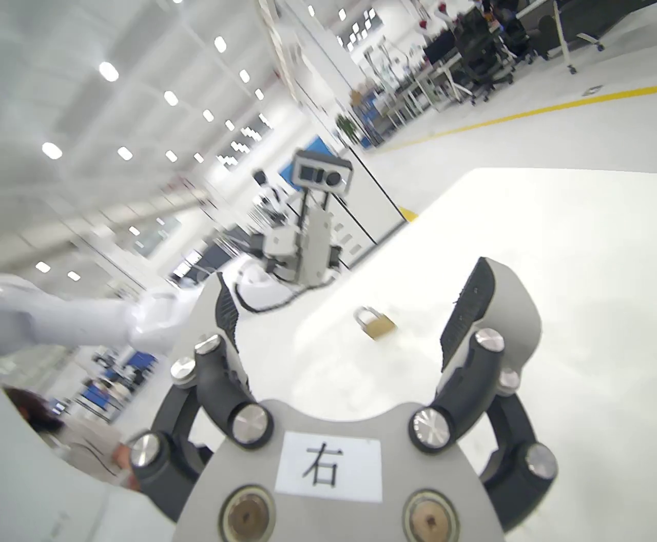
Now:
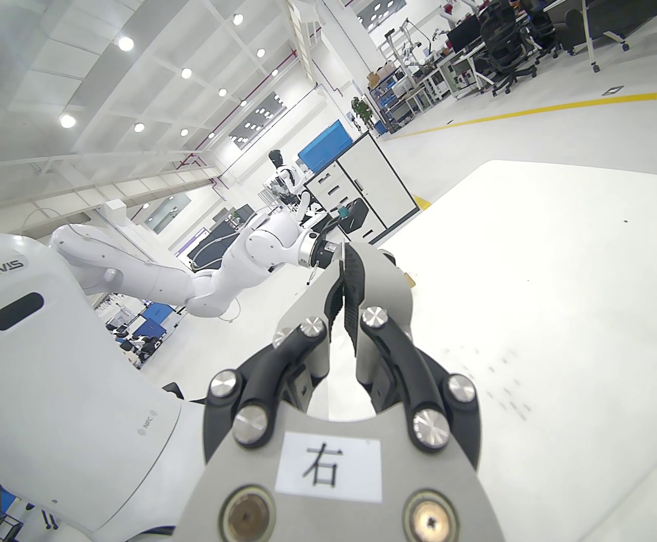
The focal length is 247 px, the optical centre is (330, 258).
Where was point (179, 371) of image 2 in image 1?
hidden
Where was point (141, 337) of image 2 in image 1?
[130, 368]
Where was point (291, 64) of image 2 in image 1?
[275, 85]
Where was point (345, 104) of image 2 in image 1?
[330, 122]
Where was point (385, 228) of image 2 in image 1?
[373, 242]
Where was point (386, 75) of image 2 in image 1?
[367, 91]
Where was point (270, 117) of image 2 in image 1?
[256, 137]
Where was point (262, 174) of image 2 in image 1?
[251, 193]
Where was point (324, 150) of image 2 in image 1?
hidden
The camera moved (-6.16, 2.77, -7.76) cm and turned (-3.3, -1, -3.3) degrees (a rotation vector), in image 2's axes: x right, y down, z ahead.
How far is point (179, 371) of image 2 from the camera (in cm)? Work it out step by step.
In image 1: hidden, so can't triangulate
Estimated depth ≈ 357.9 cm
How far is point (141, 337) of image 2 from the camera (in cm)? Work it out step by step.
In image 1: (130, 368)
Lens distortion: too large to triangulate
Estimated depth ≈ 451.4 cm
